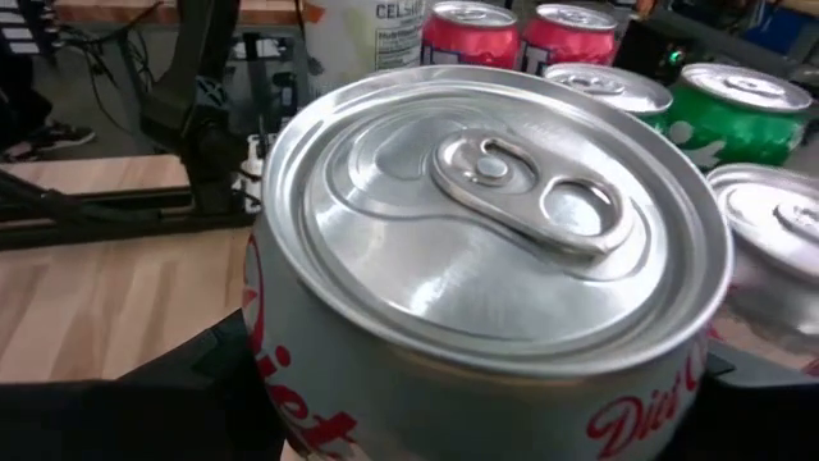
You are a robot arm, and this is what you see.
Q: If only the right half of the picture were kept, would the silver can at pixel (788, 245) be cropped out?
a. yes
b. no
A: b
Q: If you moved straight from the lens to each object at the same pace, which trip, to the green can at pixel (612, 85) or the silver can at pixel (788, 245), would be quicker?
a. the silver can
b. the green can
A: a
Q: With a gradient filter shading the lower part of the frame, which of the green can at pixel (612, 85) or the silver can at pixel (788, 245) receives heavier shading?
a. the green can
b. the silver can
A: b
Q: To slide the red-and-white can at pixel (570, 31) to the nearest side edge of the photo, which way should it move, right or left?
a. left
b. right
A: b
